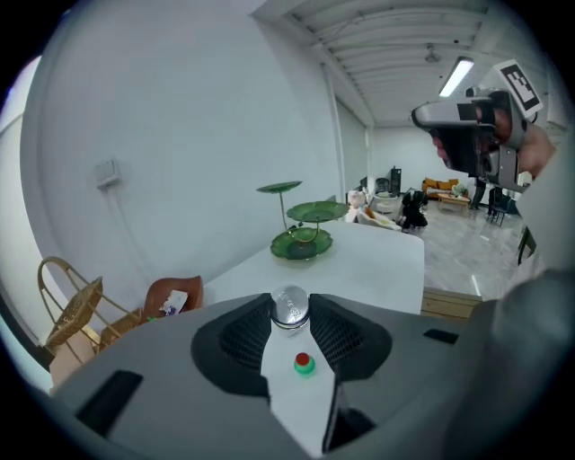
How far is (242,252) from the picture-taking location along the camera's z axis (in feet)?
2.281

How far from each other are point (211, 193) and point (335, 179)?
4.687 feet

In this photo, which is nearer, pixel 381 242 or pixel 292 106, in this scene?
pixel 381 242

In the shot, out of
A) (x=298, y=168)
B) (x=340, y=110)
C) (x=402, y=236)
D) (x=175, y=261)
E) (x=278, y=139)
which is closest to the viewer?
(x=175, y=261)

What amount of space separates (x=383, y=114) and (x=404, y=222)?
3614mm

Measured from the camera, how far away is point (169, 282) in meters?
0.364

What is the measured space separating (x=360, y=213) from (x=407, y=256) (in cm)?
212.8

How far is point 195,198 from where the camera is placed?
48.2cm

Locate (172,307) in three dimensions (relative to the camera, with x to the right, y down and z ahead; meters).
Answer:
(-0.349, 0.240, 0.294)

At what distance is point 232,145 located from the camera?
56.1 centimetres

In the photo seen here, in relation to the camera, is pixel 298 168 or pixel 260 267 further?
pixel 298 168

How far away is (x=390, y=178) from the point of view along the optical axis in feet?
14.919

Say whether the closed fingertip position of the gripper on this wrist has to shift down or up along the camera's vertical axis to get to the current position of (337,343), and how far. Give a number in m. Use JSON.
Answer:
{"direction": "down", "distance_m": 0.019}

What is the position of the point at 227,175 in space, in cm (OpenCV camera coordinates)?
(-28.9, -24.2, 57.5)

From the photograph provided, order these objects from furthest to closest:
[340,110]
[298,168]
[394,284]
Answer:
[340,110]
[298,168]
[394,284]

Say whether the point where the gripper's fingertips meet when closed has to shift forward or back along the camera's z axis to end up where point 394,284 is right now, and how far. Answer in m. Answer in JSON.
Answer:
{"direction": "forward", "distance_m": 0.206}

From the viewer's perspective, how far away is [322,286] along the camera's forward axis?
0.376m

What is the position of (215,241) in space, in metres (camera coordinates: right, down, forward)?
(-0.342, 0.062, 0.573)

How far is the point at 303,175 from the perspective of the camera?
1030mm

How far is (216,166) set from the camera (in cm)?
52.8

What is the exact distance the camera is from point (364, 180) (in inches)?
149.85

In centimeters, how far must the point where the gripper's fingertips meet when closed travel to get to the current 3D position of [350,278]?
34.0

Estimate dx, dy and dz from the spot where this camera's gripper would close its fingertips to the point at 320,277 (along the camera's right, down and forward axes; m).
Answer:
(0.088, 0.105, 0.302)

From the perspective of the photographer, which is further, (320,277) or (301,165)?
(301,165)

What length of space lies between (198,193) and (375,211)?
13.388 feet

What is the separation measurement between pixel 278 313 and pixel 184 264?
57.4 cm

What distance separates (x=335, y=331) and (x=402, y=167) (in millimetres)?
6392
